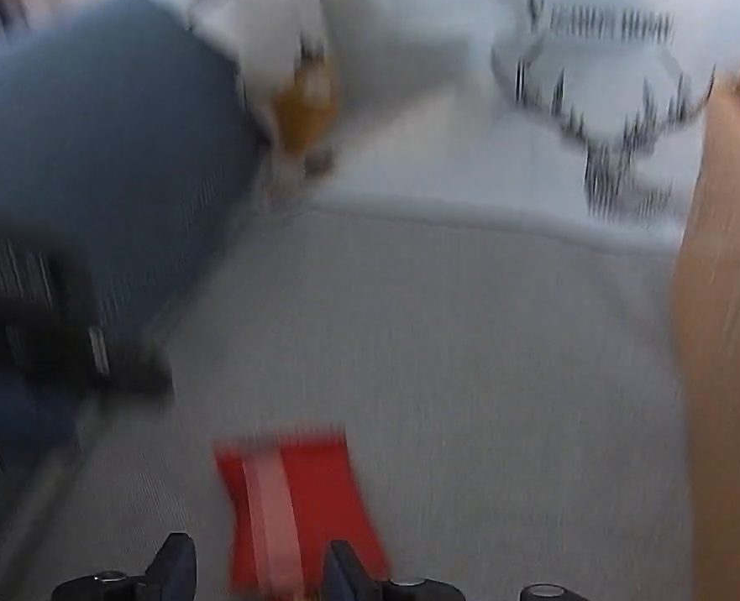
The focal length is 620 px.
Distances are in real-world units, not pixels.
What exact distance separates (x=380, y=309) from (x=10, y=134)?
0.662 feet

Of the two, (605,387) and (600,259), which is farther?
(600,259)

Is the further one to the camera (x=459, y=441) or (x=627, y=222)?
(x=627, y=222)

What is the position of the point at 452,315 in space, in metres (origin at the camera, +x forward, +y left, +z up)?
(0.317, -0.042, -0.007)

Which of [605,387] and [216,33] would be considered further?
[216,33]

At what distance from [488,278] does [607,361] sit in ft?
0.269

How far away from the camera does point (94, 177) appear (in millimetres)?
290

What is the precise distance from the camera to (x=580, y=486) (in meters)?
0.232

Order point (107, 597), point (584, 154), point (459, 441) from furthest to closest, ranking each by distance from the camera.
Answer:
point (584, 154)
point (459, 441)
point (107, 597)

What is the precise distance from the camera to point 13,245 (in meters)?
0.097

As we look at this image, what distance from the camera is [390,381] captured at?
28.6 cm

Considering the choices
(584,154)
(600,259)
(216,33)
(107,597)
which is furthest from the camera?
(584,154)

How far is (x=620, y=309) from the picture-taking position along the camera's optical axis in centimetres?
31.3

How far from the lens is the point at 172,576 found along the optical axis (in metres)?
0.093

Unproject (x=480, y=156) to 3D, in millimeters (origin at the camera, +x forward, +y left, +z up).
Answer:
(447, -82, 105)

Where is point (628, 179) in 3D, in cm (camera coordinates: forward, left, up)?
(42.4, -18.8, 9.2)

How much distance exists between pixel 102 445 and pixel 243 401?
0.072 m

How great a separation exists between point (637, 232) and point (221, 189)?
27.4 cm

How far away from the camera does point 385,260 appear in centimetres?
35.5

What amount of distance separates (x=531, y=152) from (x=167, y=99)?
25.9 cm

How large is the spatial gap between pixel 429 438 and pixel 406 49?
1.116 feet

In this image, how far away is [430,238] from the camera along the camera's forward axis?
369 mm

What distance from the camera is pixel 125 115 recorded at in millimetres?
318
